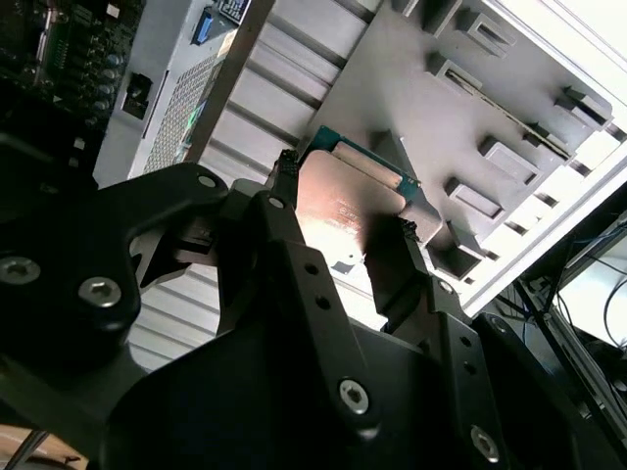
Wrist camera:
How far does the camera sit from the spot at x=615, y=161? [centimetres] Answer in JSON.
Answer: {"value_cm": 35.9}
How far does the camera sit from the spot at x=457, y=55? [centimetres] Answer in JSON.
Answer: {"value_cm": 30.9}
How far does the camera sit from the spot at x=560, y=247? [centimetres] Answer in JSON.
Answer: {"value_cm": 128.5}
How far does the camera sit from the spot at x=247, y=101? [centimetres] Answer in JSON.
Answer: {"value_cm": 34.0}
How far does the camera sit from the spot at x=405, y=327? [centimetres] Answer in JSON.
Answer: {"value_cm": 11.5}
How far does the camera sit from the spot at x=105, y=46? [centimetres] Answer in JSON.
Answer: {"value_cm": 29.9}
